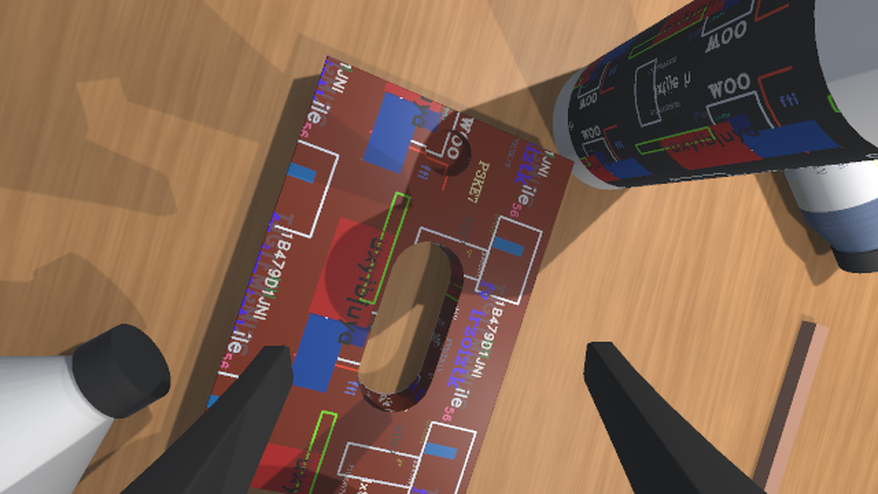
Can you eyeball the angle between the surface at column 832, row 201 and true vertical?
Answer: About 20 degrees.
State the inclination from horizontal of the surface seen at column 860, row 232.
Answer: About 56 degrees.
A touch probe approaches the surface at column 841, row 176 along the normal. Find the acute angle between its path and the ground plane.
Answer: About 41 degrees.
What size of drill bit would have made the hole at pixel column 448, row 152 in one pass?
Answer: About 2.1 cm.
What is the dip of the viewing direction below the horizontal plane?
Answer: About 76 degrees.
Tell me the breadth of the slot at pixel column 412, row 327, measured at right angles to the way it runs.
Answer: About 3.3 cm.
